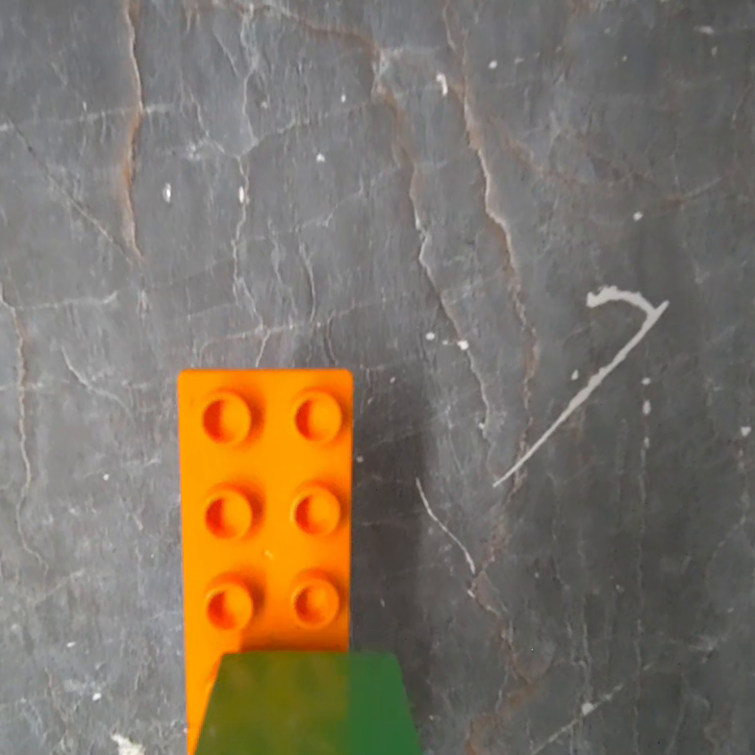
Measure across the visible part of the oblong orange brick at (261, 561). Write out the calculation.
Physical span ≈ 3.1 cm
Edges: (183, 561), (349, 561)
Span in the image = 349 − 183 = 166 px
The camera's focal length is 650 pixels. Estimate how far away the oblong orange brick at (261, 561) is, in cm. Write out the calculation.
Distance from the camera = focal length × physical span / span in the image = 650 × 3.1 / 166 = 12.1 cm
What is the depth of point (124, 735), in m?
0.184
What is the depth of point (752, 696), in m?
0.213
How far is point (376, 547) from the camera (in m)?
0.185
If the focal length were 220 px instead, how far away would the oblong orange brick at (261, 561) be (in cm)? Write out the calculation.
Distance from the camera = focal length × physical span / span in the image = 220 × 3.1 / 166 = 4.1 cm
